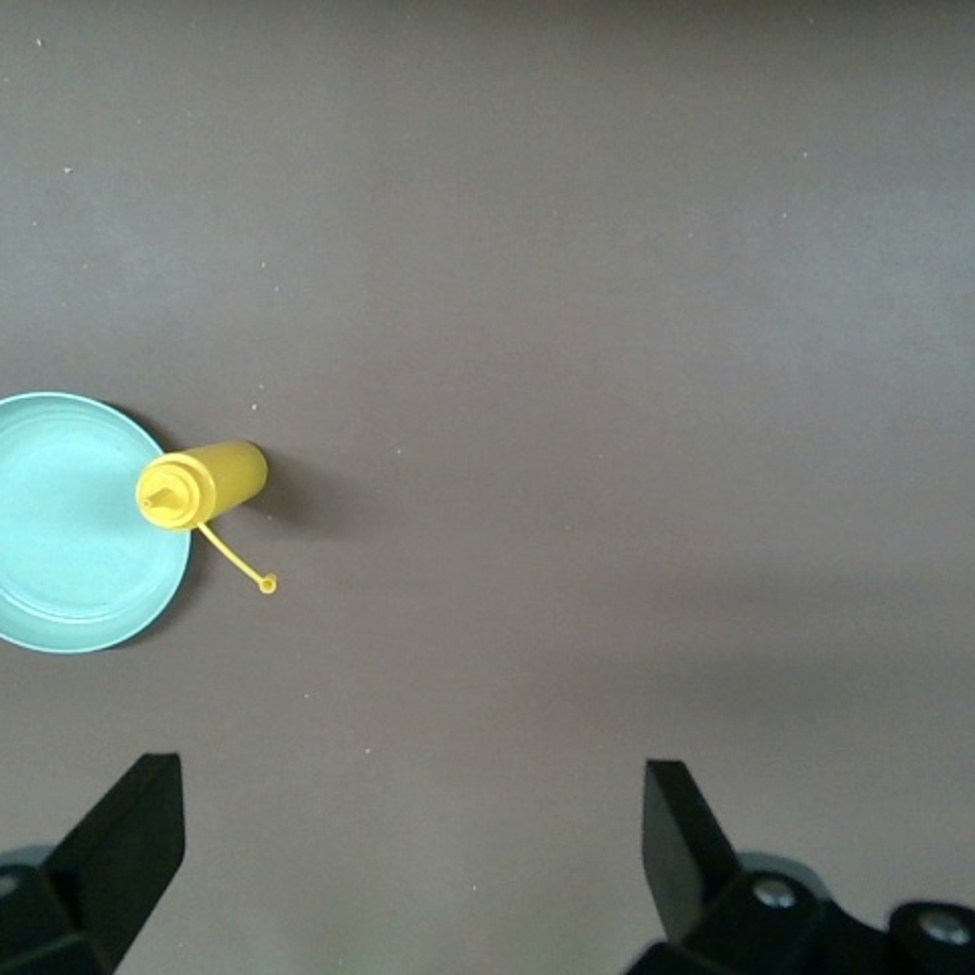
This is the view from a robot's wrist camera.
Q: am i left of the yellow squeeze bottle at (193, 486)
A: No
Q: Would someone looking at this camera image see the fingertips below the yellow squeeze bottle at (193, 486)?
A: Yes
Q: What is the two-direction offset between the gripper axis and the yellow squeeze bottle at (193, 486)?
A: Left: 14.7 cm, up: 2.9 cm
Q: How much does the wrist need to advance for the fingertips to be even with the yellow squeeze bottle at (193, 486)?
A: 29.5 cm
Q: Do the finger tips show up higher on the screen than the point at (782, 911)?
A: Yes
